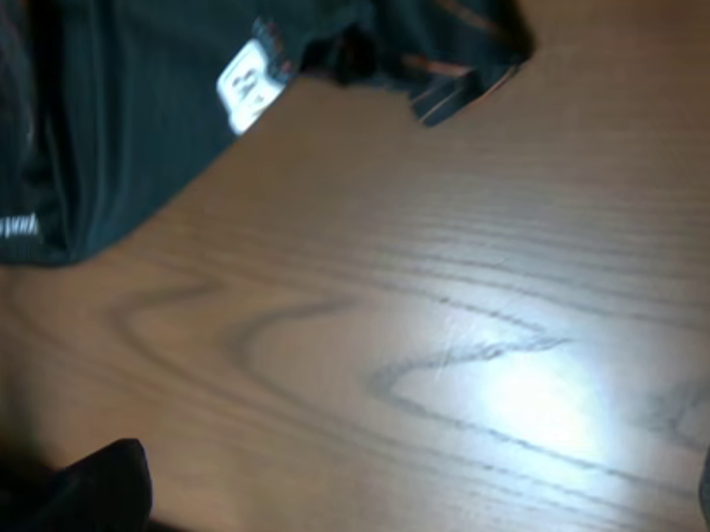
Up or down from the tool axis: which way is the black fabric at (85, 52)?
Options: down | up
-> up
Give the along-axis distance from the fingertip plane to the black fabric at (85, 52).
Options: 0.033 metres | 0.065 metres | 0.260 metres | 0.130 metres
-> 0.260 metres
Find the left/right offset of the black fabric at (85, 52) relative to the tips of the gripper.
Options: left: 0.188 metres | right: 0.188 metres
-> left: 0.188 metres
